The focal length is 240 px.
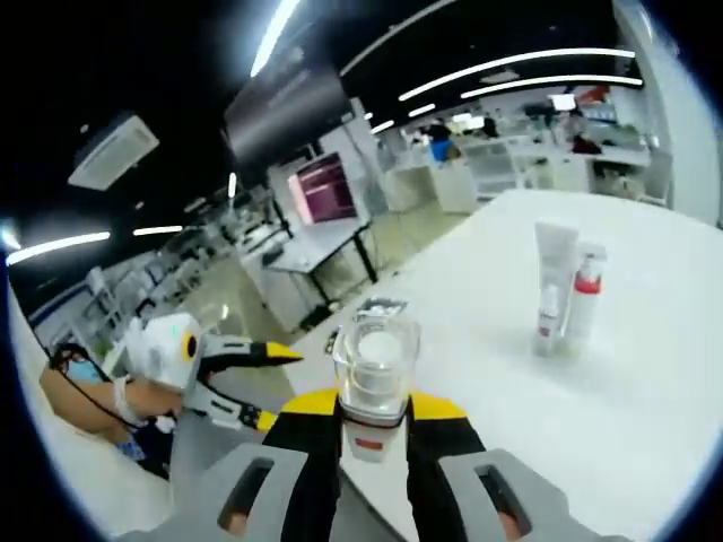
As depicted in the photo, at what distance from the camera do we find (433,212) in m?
3.21

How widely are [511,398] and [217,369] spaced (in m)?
0.37

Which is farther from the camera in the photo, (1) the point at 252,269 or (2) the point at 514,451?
(1) the point at 252,269

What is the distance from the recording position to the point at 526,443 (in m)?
0.19

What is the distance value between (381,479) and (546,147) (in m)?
3.08

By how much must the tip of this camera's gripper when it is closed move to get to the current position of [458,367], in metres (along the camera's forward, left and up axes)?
(0.206, -0.113, -0.074)

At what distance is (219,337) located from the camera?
0.23 meters

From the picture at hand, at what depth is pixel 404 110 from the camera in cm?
407.1

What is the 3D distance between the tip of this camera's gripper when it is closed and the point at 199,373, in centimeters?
21.6

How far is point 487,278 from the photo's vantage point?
0.49 metres

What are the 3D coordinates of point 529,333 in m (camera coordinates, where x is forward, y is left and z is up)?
(0.326, -0.248, -0.083)

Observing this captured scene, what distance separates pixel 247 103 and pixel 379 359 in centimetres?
91.4

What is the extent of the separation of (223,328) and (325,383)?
1.51 metres

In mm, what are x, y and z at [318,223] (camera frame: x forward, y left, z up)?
(833, 211, 216)

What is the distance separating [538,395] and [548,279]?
0.15 metres

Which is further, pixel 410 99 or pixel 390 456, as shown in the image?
pixel 410 99

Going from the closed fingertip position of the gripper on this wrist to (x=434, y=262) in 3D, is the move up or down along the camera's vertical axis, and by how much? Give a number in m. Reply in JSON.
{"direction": "up", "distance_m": 0.109}

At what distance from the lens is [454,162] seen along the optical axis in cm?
232.1

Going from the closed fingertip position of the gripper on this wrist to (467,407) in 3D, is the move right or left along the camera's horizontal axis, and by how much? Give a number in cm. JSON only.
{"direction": "right", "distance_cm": 11.0}

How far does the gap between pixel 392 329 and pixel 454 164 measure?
109.00 inches

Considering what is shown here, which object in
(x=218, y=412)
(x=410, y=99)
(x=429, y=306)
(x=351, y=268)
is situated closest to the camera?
(x=218, y=412)

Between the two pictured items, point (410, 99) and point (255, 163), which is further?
point (410, 99)

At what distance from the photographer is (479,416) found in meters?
0.25

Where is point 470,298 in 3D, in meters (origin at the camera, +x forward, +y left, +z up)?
(0.456, -0.189, -0.032)

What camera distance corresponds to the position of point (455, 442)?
62mm

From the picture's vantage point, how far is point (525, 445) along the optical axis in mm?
191

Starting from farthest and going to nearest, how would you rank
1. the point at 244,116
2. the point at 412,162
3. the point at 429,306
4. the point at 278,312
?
1. the point at 412,162
2. the point at 278,312
3. the point at 244,116
4. the point at 429,306
